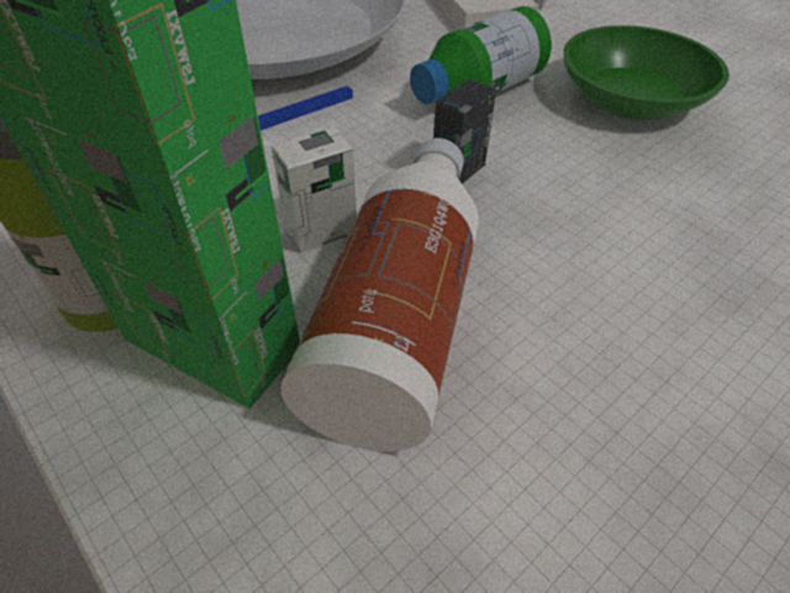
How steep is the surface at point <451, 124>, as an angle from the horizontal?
approximately 90 deg
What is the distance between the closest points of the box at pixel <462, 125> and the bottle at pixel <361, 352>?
approximately 1.4 cm
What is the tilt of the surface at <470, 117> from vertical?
approximately 1 deg
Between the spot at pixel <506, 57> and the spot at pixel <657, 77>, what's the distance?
approximately 14.5 cm
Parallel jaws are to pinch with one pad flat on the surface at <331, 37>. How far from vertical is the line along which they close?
approximately 0 deg
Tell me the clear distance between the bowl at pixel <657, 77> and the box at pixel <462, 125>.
approximately 9.9 cm
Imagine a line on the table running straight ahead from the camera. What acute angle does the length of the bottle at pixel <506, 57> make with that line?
approximately 50 deg
